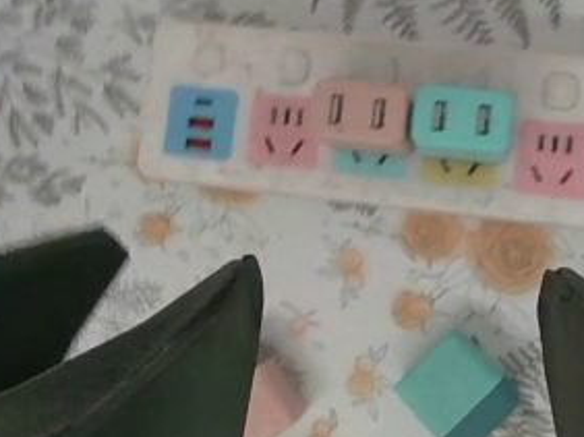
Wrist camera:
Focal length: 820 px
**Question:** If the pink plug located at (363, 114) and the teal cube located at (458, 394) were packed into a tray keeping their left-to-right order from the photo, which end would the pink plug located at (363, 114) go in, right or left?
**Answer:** left

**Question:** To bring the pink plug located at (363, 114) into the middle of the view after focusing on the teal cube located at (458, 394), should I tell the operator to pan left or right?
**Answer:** left

